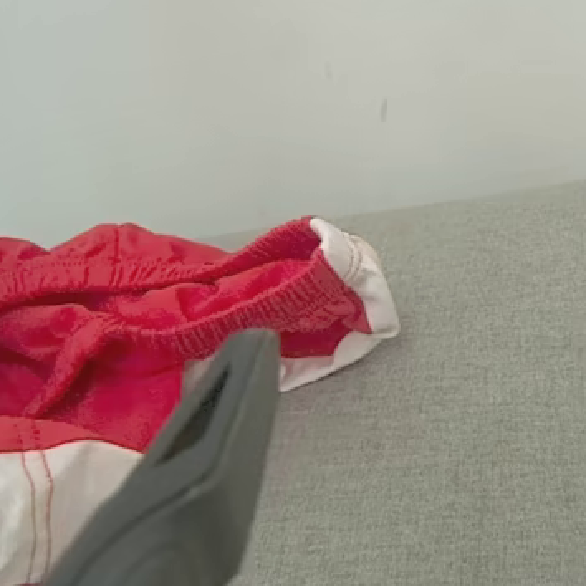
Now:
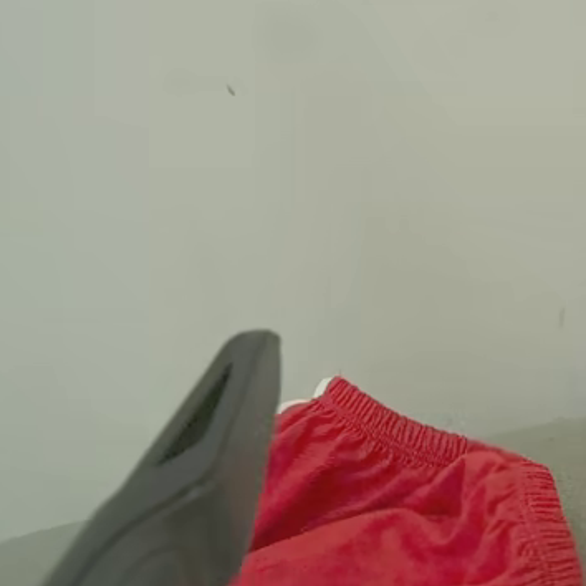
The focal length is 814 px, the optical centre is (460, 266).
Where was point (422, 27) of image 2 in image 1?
out of view
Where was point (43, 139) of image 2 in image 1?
out of view
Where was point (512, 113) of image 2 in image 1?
out of view
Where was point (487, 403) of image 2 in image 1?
[298, 191]
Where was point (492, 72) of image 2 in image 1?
out of view
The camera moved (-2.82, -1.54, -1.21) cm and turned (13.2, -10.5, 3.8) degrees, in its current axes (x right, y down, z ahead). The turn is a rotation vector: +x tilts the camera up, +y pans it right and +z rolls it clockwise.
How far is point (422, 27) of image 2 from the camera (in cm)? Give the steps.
Match in image 1: out of view, so can't triangulate
Estimated depth ≈ 55.3 cm
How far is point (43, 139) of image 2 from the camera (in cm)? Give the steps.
Match in image 1: out of view, so can't triangulate
Estimated depth ≈ 64.4 cm
